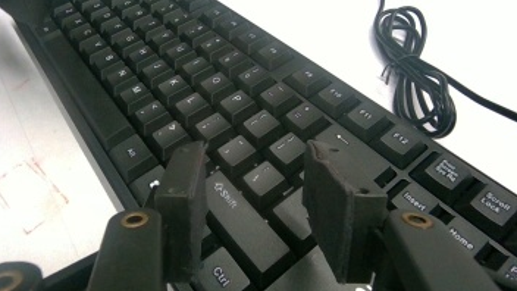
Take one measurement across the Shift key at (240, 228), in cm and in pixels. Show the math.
Real size ≈ 1.7 cm
Edges: (224, 243), (257, 213)
Apparent size = sqrt((257 - 224)^2 + (243 - 213)^2) = 45 px
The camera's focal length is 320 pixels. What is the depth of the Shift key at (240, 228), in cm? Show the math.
Distance = focal length * real size / apparent size = 320 * 1.7 / 45 = 12.1 cm
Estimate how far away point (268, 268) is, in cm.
11.5
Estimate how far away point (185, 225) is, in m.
0.073
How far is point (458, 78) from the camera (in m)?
0.197
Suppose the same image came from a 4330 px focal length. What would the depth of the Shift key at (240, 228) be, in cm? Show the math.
Distance = focal length * real size / apparent size = 4330 * 1.7 / 45 = 163.6 cm
